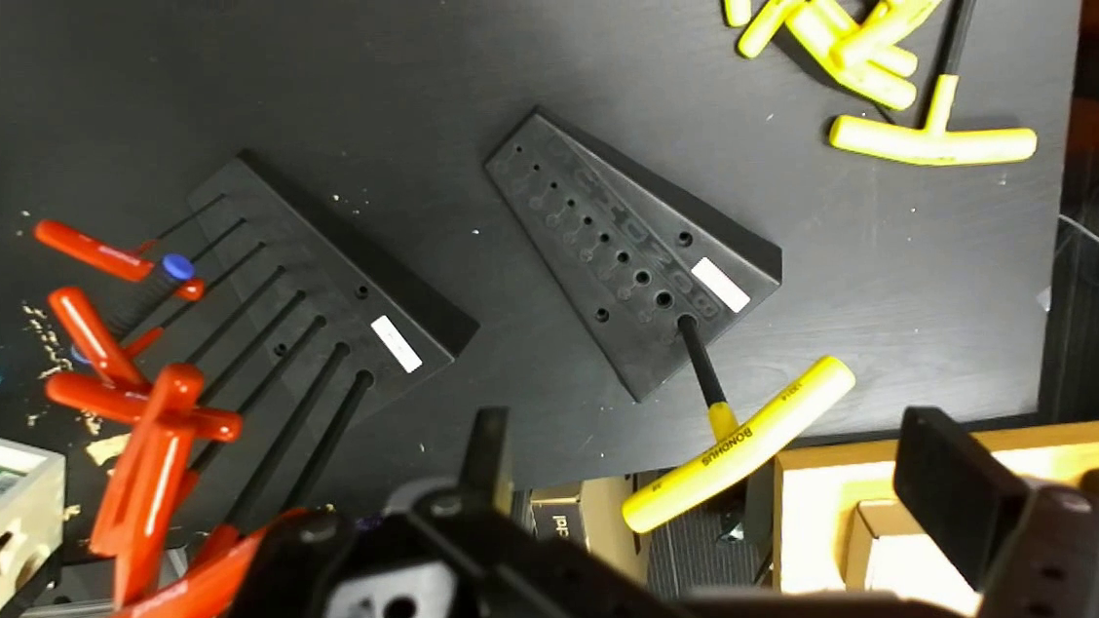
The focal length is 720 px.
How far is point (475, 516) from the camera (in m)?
0.11
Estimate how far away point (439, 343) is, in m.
0.48
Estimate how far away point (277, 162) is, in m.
0.48
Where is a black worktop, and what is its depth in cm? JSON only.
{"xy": [426, 88], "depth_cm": 46.1}
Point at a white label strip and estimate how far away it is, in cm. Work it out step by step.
Position in the image: (721, 285)
Opposite edges: (696, 263), (744, 306)
Size in pixels = √((744 − 696)² + (306 − 263)²) = 64 px
Actual size ≈ 4.4 cm
Distance from the camera = focal length × actual size / size in pixels = 720 × 4.4 / 64 = 49.5 cm
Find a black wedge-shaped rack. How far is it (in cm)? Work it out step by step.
Position in the image: (611, 283)
Opposite edges: (534, 111), (718, 338)
Size in pixels = √((718 − 534)² + (338 − 111)²) = 292 px
Actual size ≈ 19.3 cm
Distance from the camera = focal length × actual size / size in pixels = 720 × 19.3 / 292 = 47.6 cm
